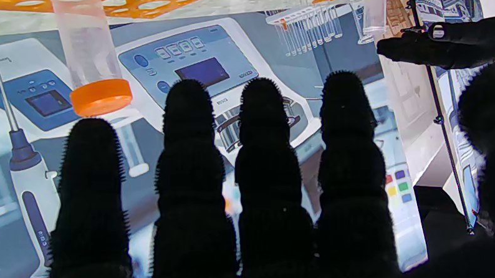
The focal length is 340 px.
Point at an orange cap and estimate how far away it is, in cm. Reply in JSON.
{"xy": [100, 97], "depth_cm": 20.3}
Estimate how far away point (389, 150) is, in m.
1.415
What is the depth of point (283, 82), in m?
1.043
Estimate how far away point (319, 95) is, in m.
1.182
